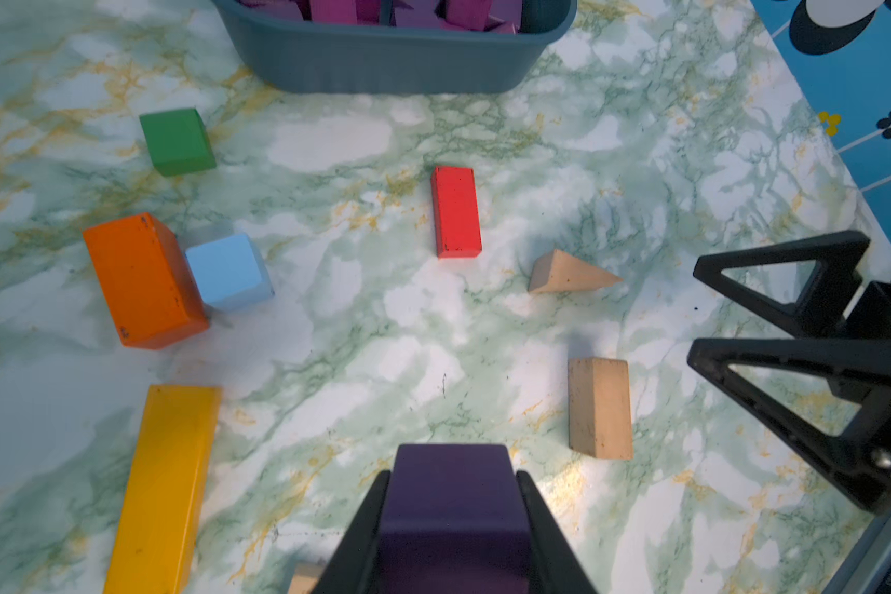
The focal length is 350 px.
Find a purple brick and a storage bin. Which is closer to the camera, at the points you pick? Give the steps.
Purple brick: pixel (453, 517), depth ≈ 7.1 cm
Storage bin: pixel (391, 59), depth ≈ 22.5 cm
Compare the depths: 7.1 < 22.5
Closer: purple brick
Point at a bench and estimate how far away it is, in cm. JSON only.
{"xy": [417, 335], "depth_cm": 23.6}
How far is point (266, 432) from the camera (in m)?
0.200
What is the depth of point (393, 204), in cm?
25.0
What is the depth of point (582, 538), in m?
0.236
